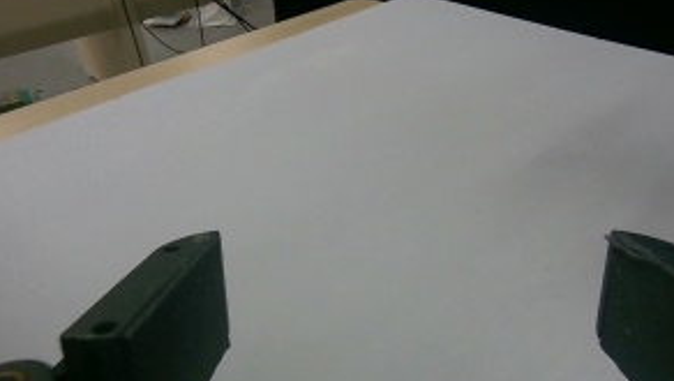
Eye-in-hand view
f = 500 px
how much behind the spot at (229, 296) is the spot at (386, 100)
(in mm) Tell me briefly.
Approximately 164 mm.

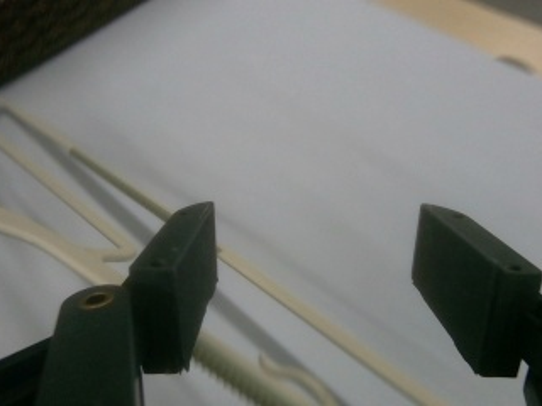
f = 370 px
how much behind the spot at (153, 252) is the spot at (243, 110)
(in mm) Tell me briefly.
Approximately 229 mm.

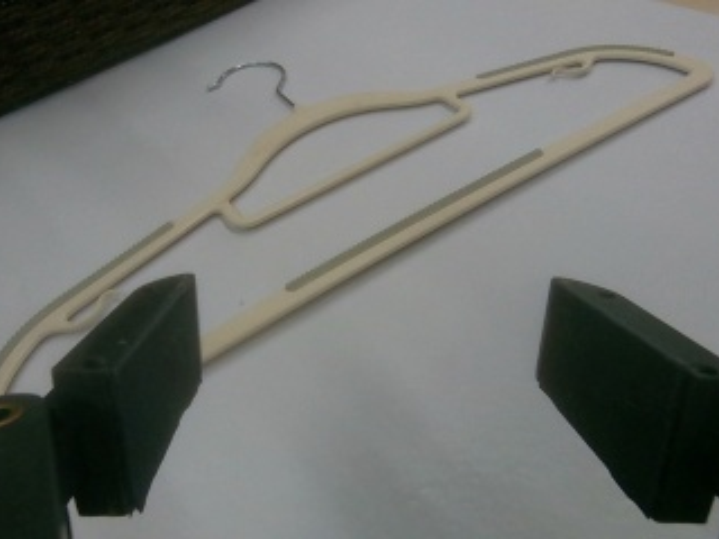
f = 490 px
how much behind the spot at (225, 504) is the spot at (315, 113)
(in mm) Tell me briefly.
Approximately 139 mm.

